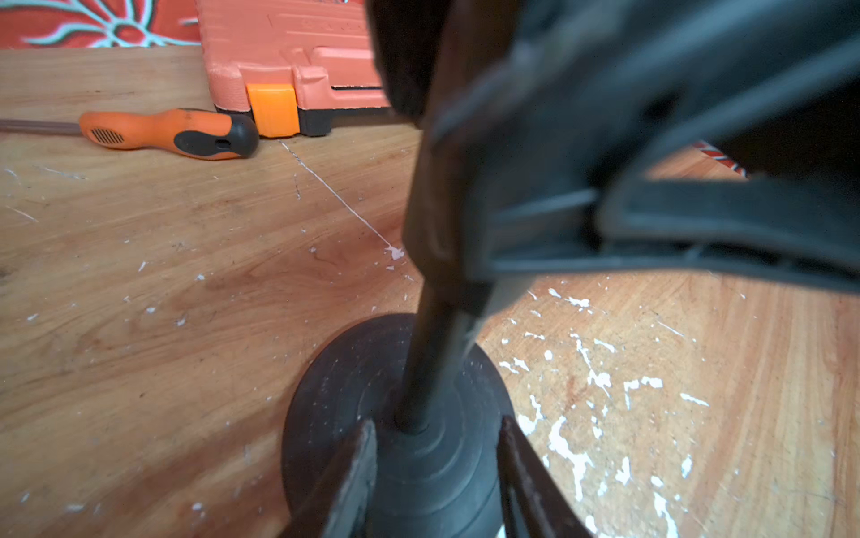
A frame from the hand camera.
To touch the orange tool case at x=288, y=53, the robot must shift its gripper 128 mm to the left, 120 mm up and 247 mm forward.
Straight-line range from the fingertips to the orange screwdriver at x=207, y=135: 254 mm.
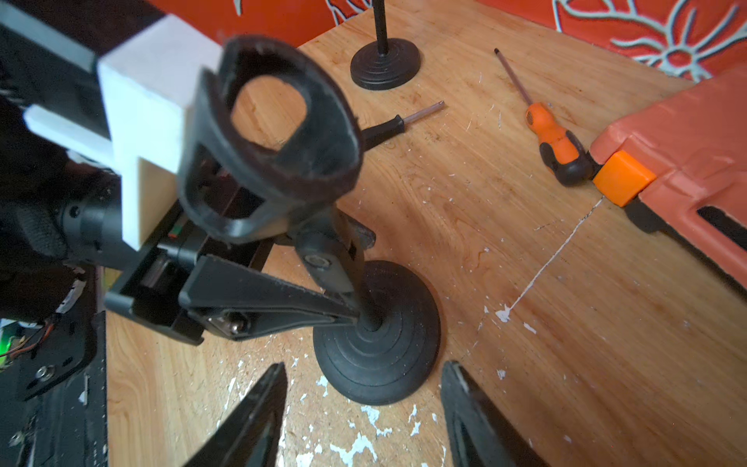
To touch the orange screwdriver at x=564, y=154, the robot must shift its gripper 194 mm to the right, 33 mm up and 200 mm forward.
